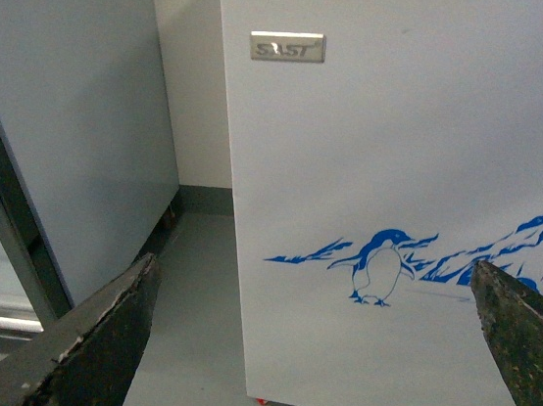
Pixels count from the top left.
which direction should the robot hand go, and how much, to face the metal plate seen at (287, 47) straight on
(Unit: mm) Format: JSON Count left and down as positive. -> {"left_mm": 1, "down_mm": -4}
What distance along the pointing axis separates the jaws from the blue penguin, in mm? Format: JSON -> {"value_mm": 294}
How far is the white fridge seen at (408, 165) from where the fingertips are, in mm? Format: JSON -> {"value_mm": 333}
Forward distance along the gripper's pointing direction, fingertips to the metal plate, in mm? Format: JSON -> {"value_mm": 298}
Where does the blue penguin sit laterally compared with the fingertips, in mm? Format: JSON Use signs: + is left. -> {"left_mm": -114}
